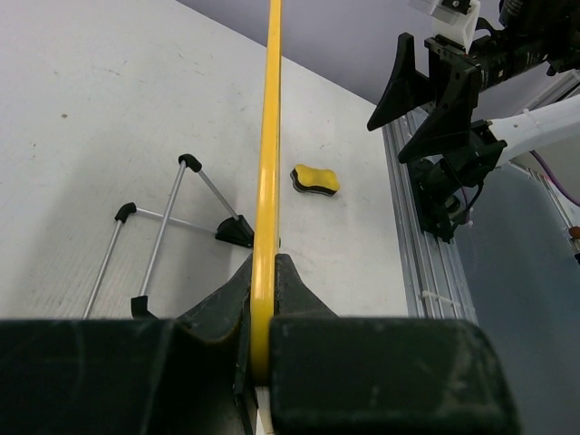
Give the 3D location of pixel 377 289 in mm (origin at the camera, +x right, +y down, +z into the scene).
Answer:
(126, 92, 477)

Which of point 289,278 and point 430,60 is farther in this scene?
point 430,60

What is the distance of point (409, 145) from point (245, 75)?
0.34 metres

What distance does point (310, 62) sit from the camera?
2.563 feet

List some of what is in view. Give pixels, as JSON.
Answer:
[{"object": "wire stand", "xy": [165, 224]}]

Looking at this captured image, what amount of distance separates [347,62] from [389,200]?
35.9 cm

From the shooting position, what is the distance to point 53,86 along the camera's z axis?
1.389ft

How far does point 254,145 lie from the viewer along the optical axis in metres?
0.53

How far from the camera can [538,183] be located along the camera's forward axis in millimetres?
999

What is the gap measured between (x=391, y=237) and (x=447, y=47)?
0.27 m

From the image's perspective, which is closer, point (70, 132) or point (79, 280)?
point (79, 280)

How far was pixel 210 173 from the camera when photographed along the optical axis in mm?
459

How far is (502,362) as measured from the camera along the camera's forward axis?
507 millimetres

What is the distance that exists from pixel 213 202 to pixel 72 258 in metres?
0.17

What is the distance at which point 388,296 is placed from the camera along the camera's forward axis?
18.86 inches

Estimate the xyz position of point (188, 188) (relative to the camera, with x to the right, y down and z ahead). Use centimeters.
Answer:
(-11.5, -4.0, 42.9)

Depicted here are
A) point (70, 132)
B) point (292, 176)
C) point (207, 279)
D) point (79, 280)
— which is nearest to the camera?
point (79, 280)

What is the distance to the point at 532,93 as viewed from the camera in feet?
2.62
